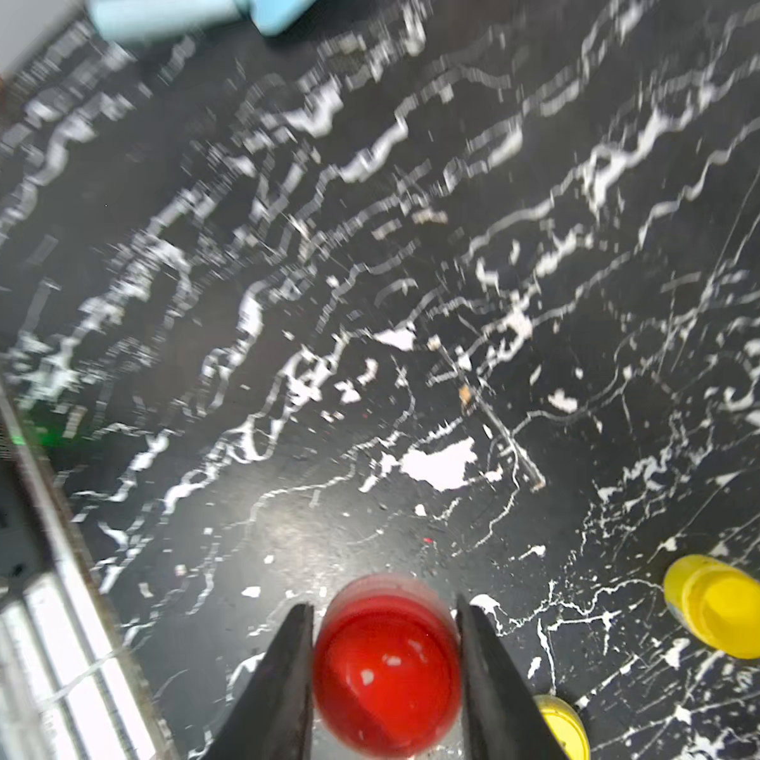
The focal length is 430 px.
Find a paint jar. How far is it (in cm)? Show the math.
Pixel: (726, 608)
Edge pixels: (706, 643), (739, 570)
Size in the image = √((739 − 706)² + (643 − 570)²) = 80 px
Real size ≈ 3.2 cm
Depth = focal length × real size ÷ size in the image = 430 × 3.2 ÷ 80 = 17.2 cm
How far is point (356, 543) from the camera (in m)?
0.24
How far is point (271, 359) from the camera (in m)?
0.27
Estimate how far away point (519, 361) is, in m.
0.24
